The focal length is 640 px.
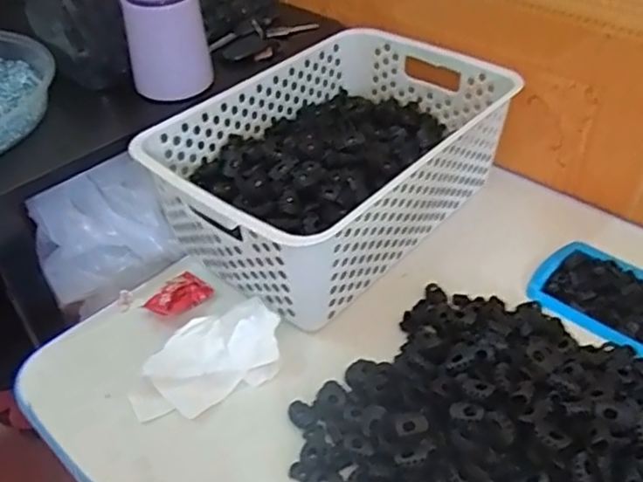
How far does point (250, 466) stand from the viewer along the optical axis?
1.397ft

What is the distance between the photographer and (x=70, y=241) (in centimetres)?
59.3

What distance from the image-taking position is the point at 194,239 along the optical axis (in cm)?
55.4

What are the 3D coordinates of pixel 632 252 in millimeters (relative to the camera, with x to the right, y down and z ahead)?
(278, 11, 567)

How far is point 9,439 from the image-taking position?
1.15m

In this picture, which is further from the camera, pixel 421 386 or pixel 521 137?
pixel 521 137

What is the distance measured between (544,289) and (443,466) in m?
0.21

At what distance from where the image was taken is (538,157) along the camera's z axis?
62.9cm

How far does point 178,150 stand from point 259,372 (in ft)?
0.70

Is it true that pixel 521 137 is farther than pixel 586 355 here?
Yes

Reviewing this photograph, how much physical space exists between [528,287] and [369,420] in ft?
0.66

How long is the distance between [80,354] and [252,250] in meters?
0.17

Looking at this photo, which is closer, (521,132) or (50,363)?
(50,363)

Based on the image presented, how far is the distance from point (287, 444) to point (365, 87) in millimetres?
420

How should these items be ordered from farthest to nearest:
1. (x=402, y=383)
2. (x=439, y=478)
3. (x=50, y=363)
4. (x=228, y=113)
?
(x=228, y=113) > (x=50, y=363) > (x=402, y=383) > (x=439, y=478)

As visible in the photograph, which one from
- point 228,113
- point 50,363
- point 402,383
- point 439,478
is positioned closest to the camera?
point 439,478

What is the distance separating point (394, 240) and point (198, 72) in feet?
0.86

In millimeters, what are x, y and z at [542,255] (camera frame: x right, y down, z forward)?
(197, 13, 566)

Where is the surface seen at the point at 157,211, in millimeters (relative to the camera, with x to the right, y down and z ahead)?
(-151, -27, 586)

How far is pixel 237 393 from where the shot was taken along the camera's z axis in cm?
46.7

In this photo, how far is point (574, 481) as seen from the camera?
36.2 cm

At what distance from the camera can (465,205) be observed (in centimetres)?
62.2

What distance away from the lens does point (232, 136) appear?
1.975ft
